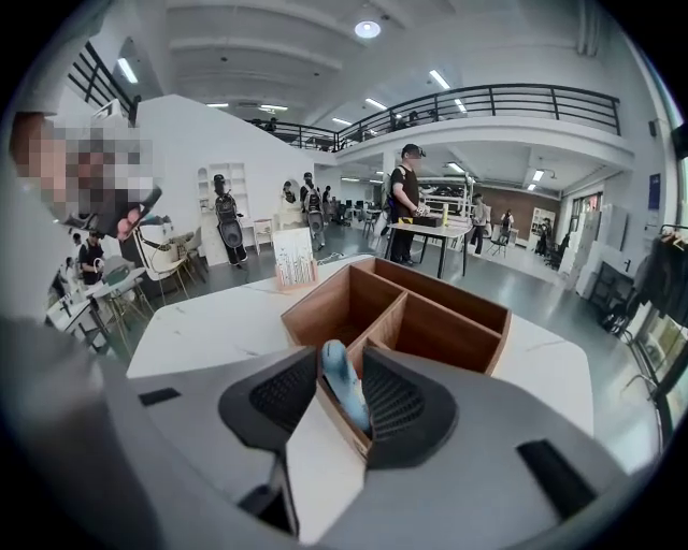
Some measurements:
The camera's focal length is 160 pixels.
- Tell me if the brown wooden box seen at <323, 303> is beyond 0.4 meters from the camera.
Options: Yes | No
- No
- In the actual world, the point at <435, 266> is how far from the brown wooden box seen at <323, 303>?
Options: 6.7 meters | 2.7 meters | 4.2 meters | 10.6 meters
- 2.7 meters
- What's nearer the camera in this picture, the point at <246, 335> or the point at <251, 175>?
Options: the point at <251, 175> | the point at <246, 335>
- the point at <246, 335>
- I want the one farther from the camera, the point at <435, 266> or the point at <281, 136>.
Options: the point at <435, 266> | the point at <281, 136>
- the point at <281, 136>
